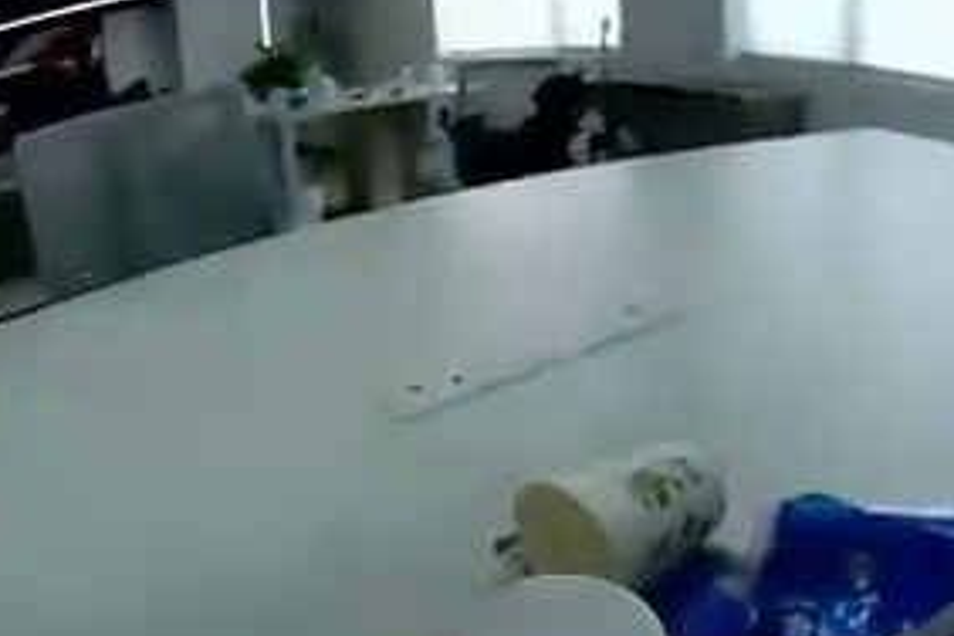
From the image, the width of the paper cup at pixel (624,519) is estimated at 5cm.
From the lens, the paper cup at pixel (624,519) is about 29cm away.
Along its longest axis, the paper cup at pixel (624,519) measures 10cm.
